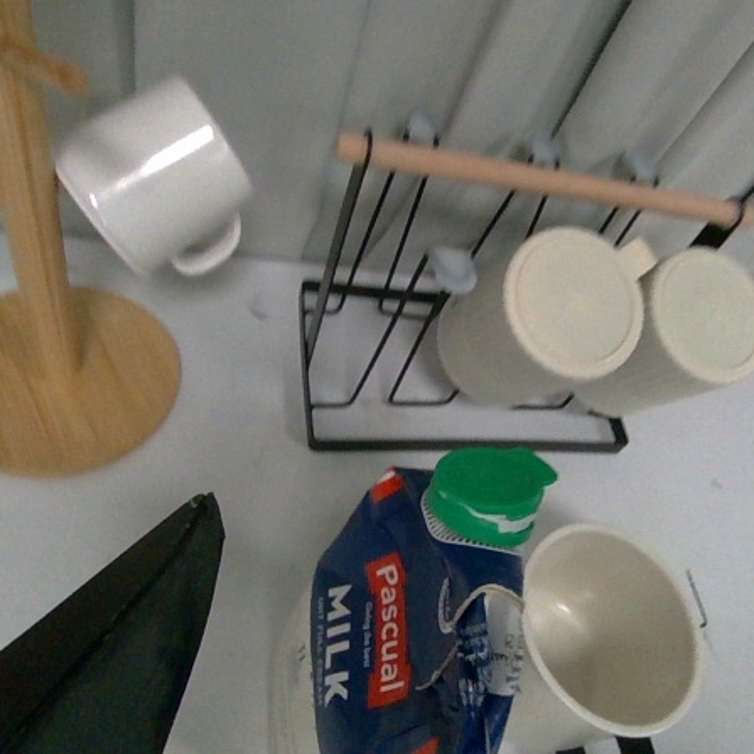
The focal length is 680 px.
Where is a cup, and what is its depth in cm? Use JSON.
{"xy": [150, 171], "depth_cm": 28.6}
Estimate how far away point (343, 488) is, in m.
0.402
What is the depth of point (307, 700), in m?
0.232
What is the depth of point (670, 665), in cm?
31.5
